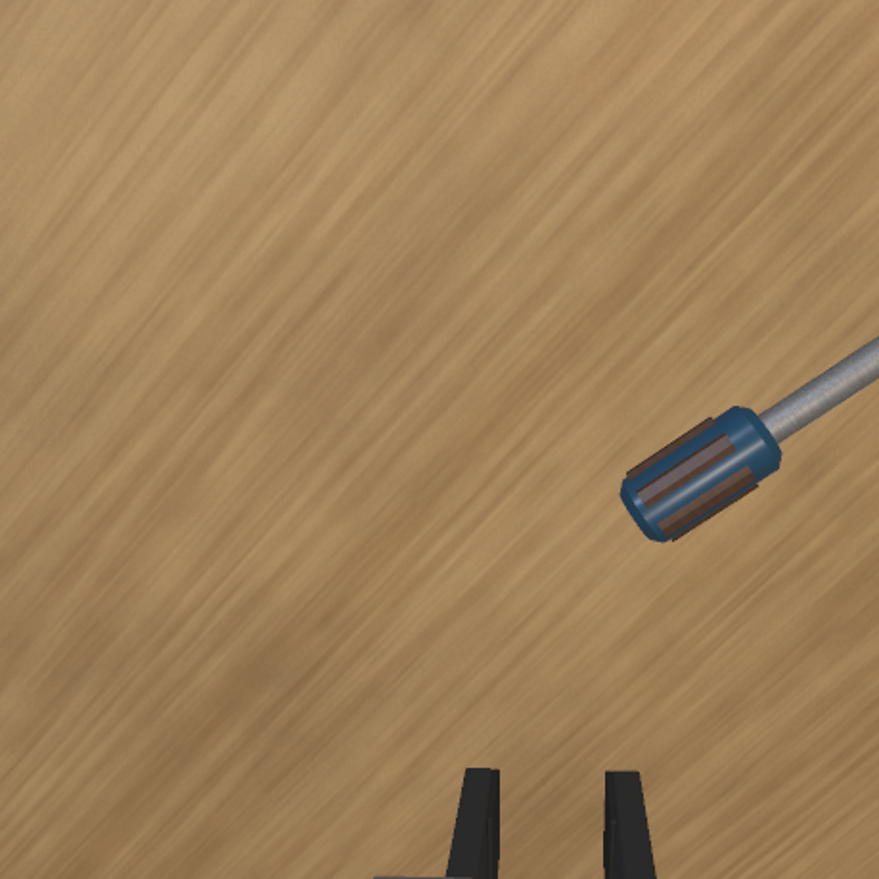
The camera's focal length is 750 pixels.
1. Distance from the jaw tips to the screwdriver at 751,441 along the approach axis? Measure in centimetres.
6.4 centimetres
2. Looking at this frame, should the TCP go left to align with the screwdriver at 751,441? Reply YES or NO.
NO
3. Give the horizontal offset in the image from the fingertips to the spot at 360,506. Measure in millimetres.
left 58 millimetres
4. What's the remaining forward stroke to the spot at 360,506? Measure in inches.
3.3 inches
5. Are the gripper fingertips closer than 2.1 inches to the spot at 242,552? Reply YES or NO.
NO
